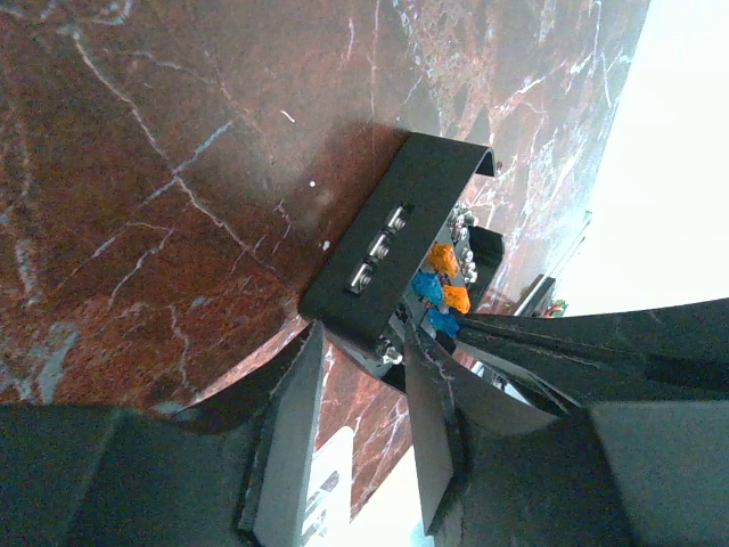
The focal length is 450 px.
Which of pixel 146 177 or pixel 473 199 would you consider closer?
pixel 146 177

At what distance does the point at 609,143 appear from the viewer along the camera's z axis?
595 mm

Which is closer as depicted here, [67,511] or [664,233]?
[67,511]

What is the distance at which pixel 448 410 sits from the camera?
0.080 m

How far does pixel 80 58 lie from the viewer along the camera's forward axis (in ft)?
0.251

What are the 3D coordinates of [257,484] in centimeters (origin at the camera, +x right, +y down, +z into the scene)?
(-1.6, 3.1, 6.6)

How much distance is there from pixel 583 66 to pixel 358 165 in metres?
0.296

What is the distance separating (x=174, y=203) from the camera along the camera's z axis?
10.1cm

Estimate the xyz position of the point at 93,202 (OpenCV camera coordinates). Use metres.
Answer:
(-0.053, -0.014, 0.087)

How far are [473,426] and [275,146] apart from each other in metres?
0.088

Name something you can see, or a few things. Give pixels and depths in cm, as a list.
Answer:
- box (399,218): 15.3 cm

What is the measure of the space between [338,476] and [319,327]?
7.3 cm

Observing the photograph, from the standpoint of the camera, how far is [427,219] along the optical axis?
149mm

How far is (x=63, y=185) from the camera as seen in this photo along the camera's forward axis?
8.1 centimetres

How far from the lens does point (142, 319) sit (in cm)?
10.5

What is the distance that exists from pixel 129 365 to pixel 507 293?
13.92 inches

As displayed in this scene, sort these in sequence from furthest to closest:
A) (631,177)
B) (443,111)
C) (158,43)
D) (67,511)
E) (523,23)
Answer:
(631,177) → (523,23) → (443,111) → (158,43) → (67,511)

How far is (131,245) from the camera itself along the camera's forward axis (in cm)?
9.6
